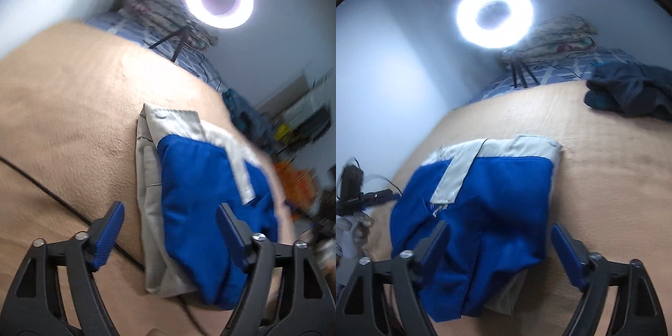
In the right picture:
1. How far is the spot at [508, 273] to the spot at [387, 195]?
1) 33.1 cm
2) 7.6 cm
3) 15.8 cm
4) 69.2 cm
1)
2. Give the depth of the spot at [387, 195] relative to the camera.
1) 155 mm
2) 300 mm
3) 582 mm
2)
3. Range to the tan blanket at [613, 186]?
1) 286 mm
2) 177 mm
2)
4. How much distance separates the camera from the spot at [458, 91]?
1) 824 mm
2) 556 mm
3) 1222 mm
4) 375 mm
1)
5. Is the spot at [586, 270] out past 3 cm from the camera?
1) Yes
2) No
1)
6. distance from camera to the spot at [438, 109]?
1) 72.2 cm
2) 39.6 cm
1)
